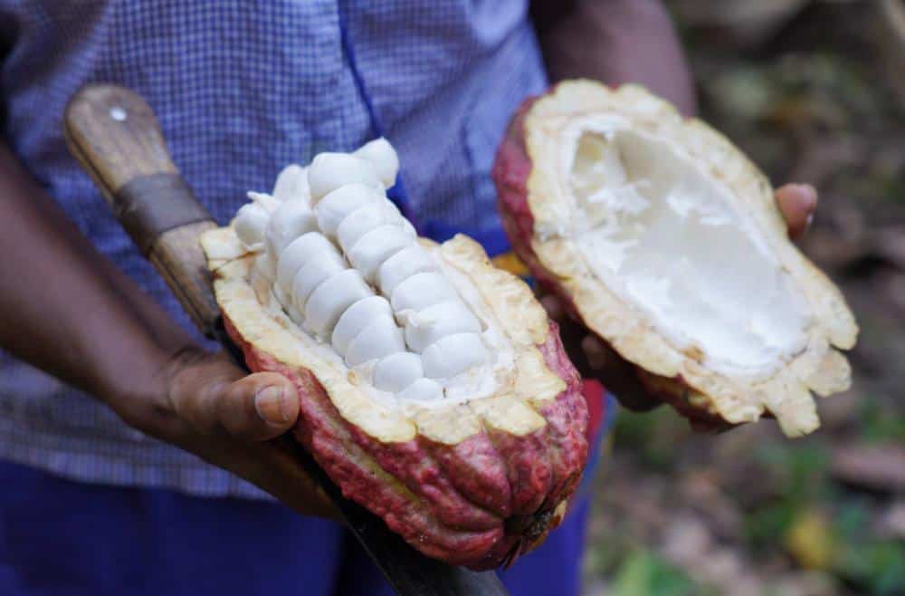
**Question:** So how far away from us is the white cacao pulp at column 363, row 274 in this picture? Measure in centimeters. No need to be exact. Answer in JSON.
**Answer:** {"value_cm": 58}

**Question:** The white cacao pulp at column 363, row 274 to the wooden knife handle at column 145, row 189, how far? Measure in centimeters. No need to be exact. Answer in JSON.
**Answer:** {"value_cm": 10}

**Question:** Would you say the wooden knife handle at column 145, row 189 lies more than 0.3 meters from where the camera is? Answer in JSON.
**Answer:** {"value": true}

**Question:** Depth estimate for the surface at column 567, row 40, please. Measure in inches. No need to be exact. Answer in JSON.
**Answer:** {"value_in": 33}

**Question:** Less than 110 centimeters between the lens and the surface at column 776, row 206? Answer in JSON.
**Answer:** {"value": true}

